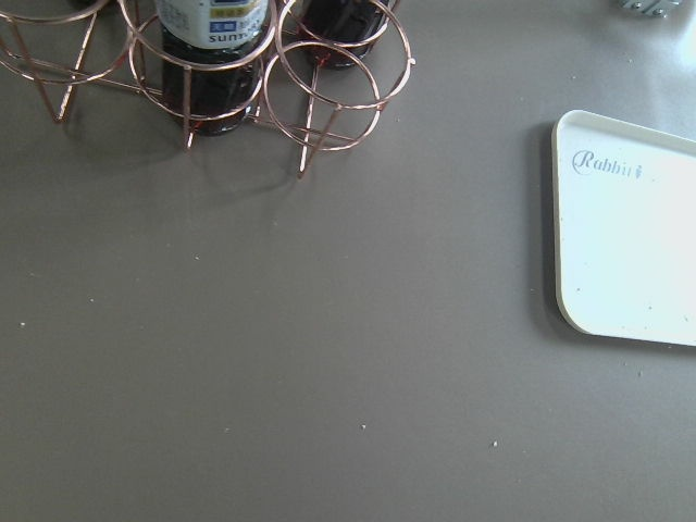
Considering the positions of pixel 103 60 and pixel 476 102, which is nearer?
pixel 103 60

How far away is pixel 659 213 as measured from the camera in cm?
51.5

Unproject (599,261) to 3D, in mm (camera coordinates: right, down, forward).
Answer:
(238, -2, 478)

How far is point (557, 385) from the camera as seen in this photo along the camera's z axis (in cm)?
43.8

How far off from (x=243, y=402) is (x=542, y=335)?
0.26m

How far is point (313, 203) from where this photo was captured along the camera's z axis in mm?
406

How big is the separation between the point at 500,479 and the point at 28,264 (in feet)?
1.25

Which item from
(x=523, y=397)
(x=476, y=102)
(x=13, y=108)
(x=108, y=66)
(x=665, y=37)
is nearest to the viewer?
(x=13, y=108)

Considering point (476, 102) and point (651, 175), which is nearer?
point (476, 102)

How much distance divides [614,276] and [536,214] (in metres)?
0.10

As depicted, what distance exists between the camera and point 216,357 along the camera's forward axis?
0.36 m

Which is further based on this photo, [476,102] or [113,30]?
[476,102]

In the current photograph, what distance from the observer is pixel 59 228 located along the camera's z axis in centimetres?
34.6

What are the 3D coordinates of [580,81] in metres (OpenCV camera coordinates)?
(0.240, -0.190, 0.523)

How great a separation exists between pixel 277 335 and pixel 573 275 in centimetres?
27.8

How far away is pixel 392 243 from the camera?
1.376 feet

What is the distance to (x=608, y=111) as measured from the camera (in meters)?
0.53

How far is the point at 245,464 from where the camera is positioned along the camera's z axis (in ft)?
1.15

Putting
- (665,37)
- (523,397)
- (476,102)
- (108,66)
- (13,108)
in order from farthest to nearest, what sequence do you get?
(665,37) → (476,102) → (523,397) → (108,66) → (13,108)

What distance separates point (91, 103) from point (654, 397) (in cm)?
53.7

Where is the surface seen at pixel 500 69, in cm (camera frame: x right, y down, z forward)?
(14.9, -19.1, 49.5)

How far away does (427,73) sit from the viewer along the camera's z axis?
1.533 ft

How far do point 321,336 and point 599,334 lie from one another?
0.25 m
